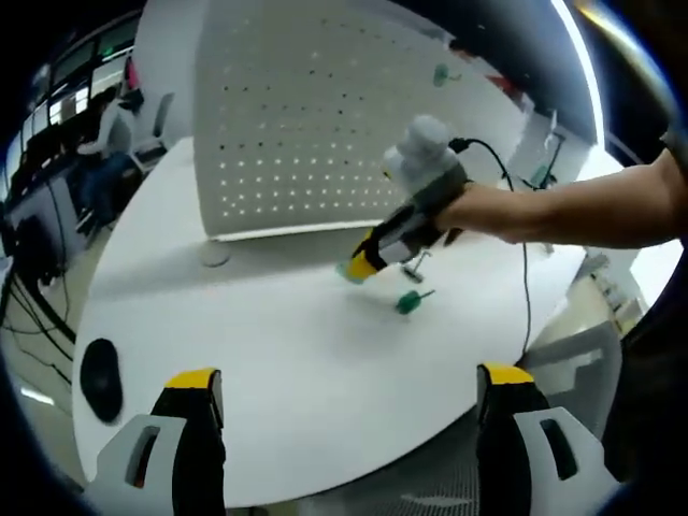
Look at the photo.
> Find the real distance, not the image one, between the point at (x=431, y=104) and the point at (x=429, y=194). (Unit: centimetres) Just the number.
23.7
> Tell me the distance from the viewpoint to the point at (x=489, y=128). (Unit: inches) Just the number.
14.8
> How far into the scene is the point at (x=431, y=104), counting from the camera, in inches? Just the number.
11.7
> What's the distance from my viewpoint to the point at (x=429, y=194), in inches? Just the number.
7.6
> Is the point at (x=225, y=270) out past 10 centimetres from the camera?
yes
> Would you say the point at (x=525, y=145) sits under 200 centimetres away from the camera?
no
